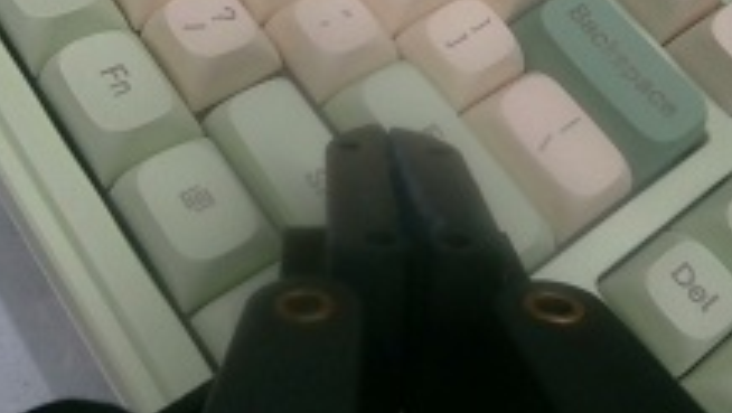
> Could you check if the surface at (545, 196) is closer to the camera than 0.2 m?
yep
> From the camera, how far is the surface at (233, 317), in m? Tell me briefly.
Somewhere near 0.10 m.
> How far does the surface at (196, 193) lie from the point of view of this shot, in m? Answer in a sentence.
It's roughly 0.10 m from the lens.
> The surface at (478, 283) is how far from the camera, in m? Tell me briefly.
About 0.08 m.
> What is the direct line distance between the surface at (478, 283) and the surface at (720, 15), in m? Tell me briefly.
Roughly 0.09 m.
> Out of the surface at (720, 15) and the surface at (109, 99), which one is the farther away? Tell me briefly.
The surface at (720, 15), by depth.
